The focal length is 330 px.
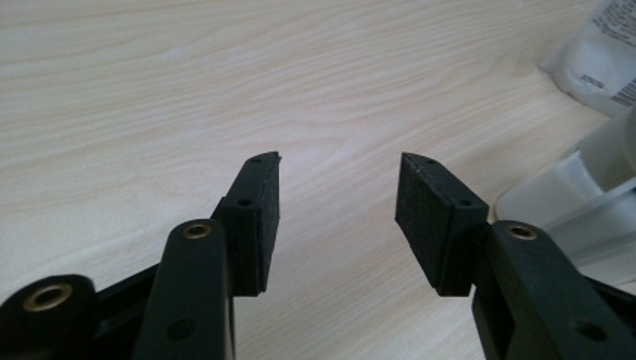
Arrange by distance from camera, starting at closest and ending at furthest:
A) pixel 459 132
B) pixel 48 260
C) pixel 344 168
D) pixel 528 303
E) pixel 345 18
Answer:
1. pixel 528 303
2. pixel 48 260
3. pixel 344 168
4. pixel 459 132
5. pixel 345 18

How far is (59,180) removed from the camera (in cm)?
17.1

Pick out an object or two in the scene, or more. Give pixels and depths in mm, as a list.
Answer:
- container (585, 186): 158 mm
- pouch (600, 45): 276 mm

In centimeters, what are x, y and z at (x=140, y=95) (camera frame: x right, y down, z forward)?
(-11.5, -5.5, 20.9)

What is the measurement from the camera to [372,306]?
0.17m

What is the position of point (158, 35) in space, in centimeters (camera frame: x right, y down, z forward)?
(-11.8, -10.7, 23.8)

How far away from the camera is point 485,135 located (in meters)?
0.26

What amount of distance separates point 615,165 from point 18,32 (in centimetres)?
34.7

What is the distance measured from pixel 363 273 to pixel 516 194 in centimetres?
11.0

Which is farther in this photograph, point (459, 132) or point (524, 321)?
point (459, 132)

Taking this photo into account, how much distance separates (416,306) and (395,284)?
16 millimetres

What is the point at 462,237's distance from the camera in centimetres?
8.0

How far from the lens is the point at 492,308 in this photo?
0.228 feet

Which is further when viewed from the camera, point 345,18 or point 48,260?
point 345,18

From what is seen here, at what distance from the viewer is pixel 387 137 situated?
23.4 centimetres

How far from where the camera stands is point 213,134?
20.5 cm

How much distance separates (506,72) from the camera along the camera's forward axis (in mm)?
306
